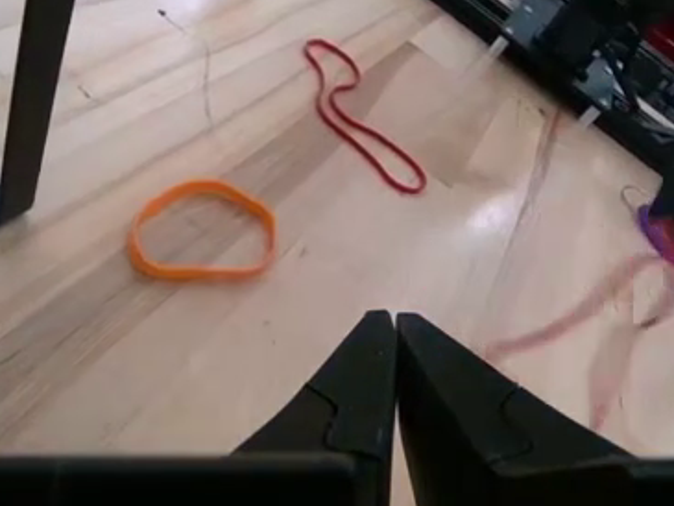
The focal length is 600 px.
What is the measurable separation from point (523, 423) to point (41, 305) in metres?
0.173

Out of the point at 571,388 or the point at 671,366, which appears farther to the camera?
the point at 671,366

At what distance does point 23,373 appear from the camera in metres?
0.178

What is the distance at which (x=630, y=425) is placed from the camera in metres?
0.299

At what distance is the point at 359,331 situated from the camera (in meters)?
0.096

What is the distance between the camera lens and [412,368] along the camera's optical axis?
0.277 feet

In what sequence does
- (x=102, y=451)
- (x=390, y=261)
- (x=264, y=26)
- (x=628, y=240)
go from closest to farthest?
(x=102, y=451)
(x=390, y=261)
(x=264, y=26)
(x=628, y=240)

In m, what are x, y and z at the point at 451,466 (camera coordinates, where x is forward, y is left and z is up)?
(0.070, -0.013, -0.025)

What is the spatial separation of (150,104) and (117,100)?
1.5cm

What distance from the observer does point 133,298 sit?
0.692 ft

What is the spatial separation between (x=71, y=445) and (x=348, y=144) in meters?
0.219

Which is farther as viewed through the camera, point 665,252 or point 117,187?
point 665,252

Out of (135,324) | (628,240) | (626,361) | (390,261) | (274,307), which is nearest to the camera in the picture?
(135,324)

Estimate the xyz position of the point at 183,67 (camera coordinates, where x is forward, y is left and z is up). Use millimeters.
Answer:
(310, 80, 97)

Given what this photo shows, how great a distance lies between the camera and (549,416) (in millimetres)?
67

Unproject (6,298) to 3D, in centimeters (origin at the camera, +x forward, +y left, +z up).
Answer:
(18.9, 10.5, -1.4)

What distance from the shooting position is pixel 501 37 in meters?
0.547

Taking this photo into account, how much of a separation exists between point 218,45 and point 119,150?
12.0 cm

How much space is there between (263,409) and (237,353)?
0.022 meters

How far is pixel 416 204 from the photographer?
1.091 ft

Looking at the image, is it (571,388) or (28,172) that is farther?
(571,388)

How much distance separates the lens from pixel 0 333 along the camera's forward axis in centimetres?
18.2
